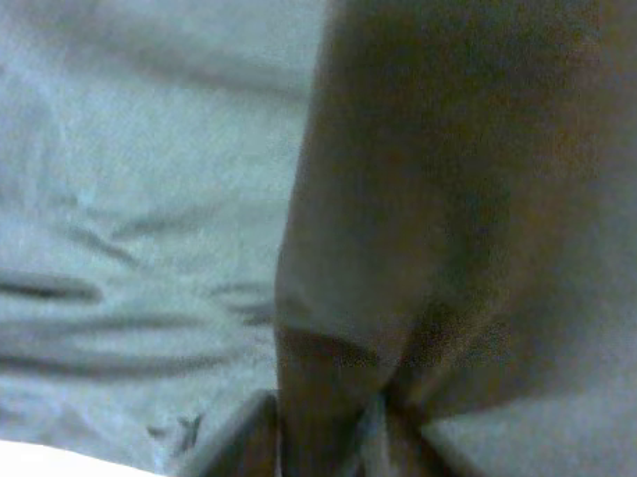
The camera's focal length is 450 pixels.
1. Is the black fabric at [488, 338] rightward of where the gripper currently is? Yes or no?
yes
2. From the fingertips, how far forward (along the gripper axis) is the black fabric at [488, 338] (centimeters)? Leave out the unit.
5.3
